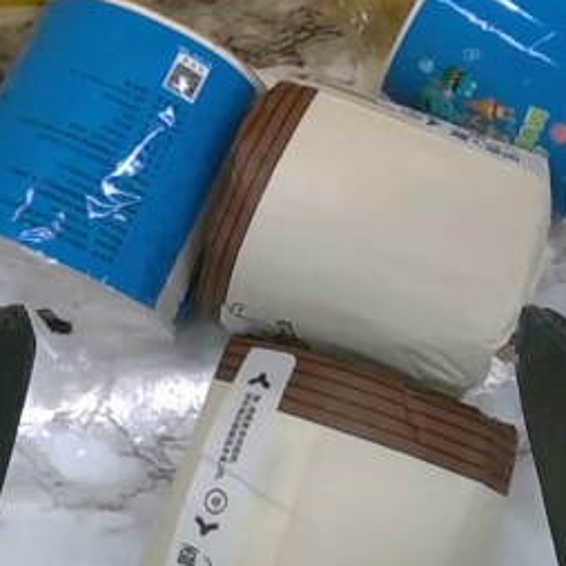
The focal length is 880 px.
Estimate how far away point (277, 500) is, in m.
0.28
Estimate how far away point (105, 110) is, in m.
0.31
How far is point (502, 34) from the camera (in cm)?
33.6
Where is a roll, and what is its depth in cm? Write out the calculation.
Location: (377, 235)
Opposite edges: (221, 192), (536, 282)
Size in pixels = √((536 - 221)² + (282 - 192)²) = 328 px
Actual size ≈ 11.2 cm
Depth = focal length × actual size / size in pixels = 880 × 11.2 / 328 = 30.0 cm
